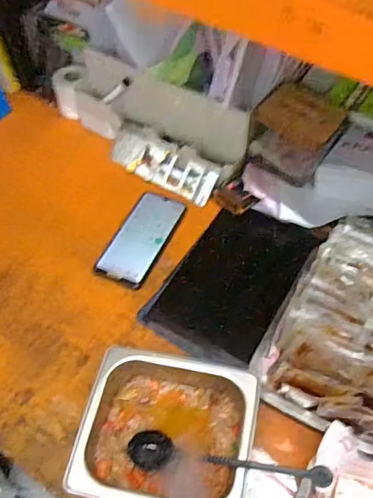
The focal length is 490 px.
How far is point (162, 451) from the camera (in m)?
0.475
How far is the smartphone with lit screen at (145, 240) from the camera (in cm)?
74.2
